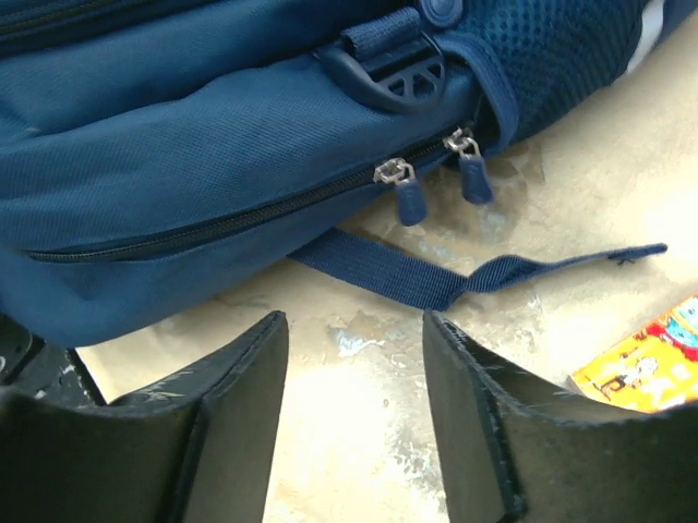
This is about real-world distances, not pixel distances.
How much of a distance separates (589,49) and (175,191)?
17.0 centimetres

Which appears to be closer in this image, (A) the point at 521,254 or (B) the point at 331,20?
(B) the point at 331,20

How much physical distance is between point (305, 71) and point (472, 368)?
0.411ft

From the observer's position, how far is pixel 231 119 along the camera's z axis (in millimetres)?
148

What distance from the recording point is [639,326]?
0.602ft

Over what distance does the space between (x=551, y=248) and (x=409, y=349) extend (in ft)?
0.283

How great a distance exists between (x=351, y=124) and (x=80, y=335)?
159 mm

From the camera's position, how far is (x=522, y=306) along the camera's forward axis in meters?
0.206

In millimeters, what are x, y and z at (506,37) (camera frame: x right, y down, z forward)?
(57, -88, 161)

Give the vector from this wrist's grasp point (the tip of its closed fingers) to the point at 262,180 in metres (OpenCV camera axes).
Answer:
(-0.033, -0.050, 0.005)

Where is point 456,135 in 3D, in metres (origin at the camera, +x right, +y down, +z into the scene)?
(0.042, -0.056, 0.182)

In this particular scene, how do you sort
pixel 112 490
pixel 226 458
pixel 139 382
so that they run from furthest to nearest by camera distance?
1. pixel 139 382
2. pixel 226 458
3. pixel 112 490

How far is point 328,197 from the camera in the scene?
17.7 centimetres

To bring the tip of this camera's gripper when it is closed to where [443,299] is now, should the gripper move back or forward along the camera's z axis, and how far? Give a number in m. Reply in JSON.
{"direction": "forward", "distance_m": 0.063}

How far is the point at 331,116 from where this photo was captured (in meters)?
0.154

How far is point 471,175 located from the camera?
18.6 cm

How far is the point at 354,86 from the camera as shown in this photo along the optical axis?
0.153 metres

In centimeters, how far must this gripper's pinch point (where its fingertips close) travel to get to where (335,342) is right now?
9.3

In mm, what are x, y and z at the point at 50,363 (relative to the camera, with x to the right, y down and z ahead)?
(-233, 72, 322)

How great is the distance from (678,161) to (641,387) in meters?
0.114

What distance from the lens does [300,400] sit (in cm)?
23.5

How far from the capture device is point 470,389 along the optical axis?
0.086m

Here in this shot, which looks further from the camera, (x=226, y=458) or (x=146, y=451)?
(x=226, y=458)

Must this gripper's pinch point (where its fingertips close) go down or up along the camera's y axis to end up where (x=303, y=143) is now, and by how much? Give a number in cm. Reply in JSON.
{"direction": "up", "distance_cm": 6.2}

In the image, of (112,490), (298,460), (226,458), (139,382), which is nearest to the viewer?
(112,490)

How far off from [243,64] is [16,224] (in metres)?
0.097

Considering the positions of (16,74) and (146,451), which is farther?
(16,74)
